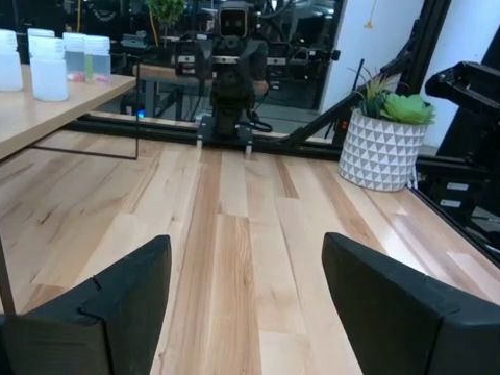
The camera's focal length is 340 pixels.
<question>How much left-right adjustment before the fingers are lined up with the small translucent bottle seen at <74, 40>?
A: right: 20 centimetres
B: left: 20 centimetres</question>
<answer>B</answer>
<question>Find the distance between the small translucent bottle seen at <74, 40> and the camera.
A: 29 centimetres
B: 44 centimetres
C: 19 centimetres</question>
<answer>B</answer>
<question>Should the arm shift up or down, in the image from its camera, to be aimed at the small translucent bottle seen at <74, 40>?
A: up
B: down</question>
<answer>A</answer>
